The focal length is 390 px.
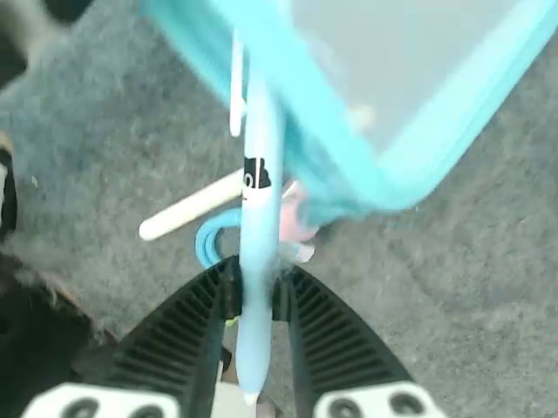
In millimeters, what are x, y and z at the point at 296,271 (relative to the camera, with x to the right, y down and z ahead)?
(3, 20, 125)

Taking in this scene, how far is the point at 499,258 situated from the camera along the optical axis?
239 mm

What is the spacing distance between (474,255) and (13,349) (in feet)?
0.886

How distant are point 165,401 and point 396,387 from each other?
45mm

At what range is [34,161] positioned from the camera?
0.213m

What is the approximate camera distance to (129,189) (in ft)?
0.723

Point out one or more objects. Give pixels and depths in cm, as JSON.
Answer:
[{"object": "blue pen", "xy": [260, 173], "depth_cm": 11.3}]

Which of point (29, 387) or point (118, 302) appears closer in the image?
point (29, 387)

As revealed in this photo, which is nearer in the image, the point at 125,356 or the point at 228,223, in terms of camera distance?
the point at 125,356

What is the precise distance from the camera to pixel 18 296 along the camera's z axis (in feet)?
0.764

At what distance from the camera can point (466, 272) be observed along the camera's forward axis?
24.2 centimetres

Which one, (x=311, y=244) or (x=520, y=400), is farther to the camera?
(x=520, y=400)

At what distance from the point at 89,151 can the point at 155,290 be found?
92mm

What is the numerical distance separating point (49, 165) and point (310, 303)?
0.178m

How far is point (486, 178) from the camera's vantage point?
0.722 feet

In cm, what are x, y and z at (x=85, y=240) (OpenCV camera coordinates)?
(-11.9, 1.9, 23.3)

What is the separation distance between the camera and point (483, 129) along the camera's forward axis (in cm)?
20.9

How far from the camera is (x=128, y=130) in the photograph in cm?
20.7
